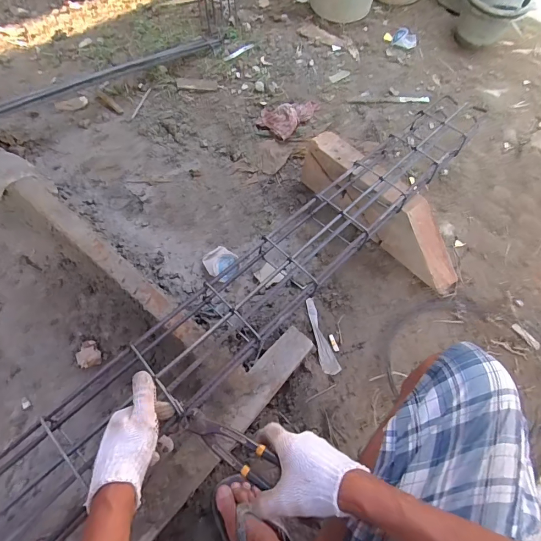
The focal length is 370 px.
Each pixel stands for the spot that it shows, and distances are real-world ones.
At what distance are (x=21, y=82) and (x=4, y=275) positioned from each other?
0.672 m

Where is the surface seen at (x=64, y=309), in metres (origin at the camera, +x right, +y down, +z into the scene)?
(-0.501, 0.094, 0.889)

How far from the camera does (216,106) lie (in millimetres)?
1162

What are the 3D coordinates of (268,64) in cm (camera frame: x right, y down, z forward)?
(-0.7, -72.3, 127.9)

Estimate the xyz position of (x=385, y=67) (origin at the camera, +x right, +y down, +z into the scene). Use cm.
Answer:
(41.3, -72.9, 131.4)

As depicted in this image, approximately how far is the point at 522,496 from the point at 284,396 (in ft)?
1.399

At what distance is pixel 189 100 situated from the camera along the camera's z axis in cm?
116.3

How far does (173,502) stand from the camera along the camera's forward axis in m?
0.571

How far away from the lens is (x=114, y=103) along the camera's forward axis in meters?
1.127

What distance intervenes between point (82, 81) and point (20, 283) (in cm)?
67.6

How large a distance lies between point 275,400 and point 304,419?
68 mm

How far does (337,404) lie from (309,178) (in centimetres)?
57.1

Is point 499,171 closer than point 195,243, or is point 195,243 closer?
point 195,243

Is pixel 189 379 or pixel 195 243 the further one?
pixel 195 243

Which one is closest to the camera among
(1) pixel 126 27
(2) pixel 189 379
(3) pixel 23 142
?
(2) pixel 189 379

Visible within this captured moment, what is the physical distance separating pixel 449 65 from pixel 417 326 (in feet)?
3.363

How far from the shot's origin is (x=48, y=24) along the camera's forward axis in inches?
51.31

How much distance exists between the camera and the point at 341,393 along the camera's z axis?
77.1cm

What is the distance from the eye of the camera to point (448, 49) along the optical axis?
1.363 metres

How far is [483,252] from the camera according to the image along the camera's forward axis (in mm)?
945

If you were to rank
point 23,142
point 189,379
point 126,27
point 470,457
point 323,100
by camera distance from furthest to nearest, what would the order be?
point 126,27 → point 323,100 → point 23,142 → point 189,379 → point 470,457

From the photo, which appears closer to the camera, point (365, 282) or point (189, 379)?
point (189, 379)

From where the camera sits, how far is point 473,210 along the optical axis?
104.9 cm
